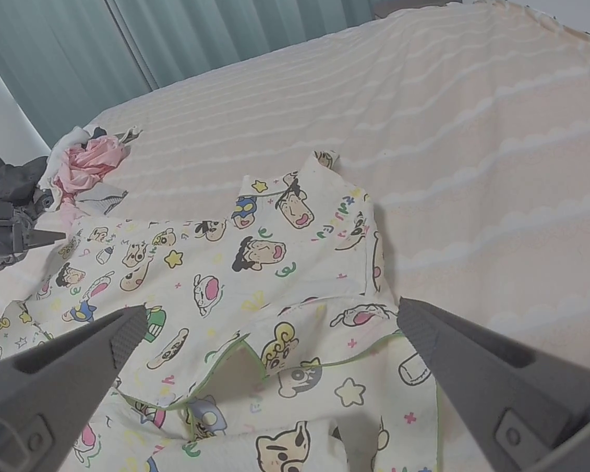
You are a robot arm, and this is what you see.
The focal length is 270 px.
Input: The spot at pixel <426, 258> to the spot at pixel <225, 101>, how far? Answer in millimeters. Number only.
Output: 701
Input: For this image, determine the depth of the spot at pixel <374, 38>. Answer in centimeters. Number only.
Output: 55.8
